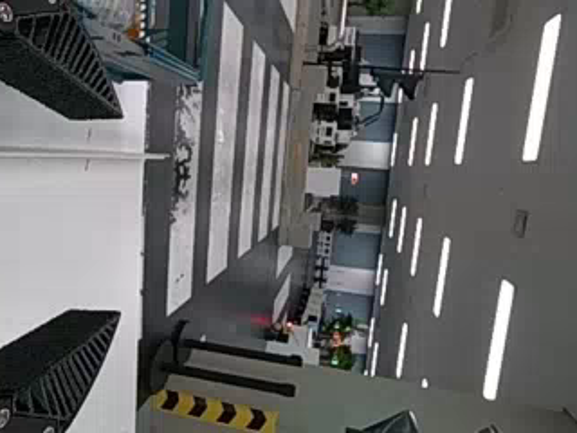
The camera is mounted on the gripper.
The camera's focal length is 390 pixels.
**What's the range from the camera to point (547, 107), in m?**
3.528 meters

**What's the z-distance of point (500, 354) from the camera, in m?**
3.882 meters

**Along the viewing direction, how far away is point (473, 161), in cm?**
542.8 centimeters

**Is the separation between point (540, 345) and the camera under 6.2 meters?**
yes

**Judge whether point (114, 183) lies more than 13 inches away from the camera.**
yes

